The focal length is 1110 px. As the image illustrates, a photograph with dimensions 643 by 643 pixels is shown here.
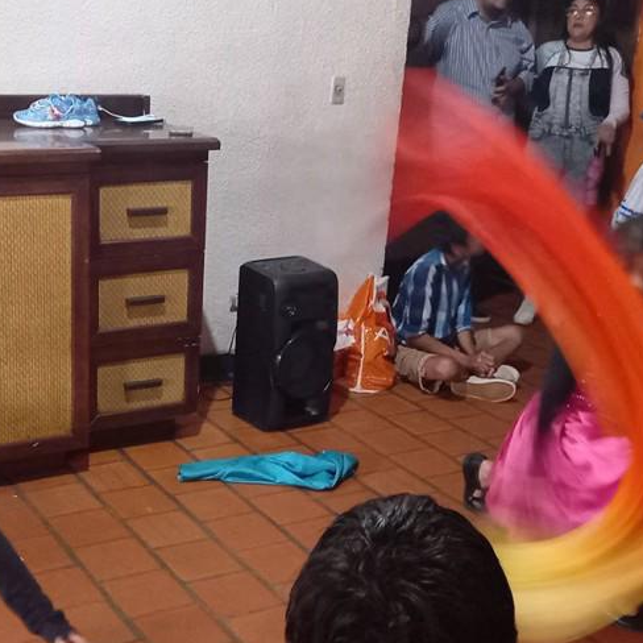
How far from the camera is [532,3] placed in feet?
22.5

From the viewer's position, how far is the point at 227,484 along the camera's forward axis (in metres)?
3.72

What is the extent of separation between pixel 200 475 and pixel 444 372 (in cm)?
140

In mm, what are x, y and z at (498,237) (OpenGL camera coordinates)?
(389, 182, -2525)

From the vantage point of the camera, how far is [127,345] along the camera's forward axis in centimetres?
385

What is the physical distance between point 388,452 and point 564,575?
5.29ft

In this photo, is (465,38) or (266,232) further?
(465,38)

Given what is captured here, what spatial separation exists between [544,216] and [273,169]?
7.95 ft

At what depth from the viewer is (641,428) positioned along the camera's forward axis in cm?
252

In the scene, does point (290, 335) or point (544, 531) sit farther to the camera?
point (290, 335)

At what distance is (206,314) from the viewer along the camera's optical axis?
469 cm

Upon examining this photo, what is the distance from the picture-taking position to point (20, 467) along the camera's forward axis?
3675 millimetres

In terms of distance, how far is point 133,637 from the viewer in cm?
274

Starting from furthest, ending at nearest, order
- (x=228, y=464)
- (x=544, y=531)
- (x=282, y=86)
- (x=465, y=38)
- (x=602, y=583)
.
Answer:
(x=465, y=38)
(x=282, y=86)
(x=228, y=464)
(x=544, y=531)
(x=602, y=583)

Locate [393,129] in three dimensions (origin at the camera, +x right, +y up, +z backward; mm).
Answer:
(313, 846, -5080)

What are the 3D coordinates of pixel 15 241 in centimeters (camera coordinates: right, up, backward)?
(-95, 25, -340)

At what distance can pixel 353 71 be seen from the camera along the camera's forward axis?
15.9ft

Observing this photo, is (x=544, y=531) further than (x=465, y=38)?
No

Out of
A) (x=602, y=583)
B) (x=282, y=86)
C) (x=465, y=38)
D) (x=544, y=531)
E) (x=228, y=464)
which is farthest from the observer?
(x=465, y=38)

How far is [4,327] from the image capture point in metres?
3.44

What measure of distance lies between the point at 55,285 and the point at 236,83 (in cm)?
141

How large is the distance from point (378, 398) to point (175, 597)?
190 centimetres

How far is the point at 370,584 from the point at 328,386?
3.45 metres
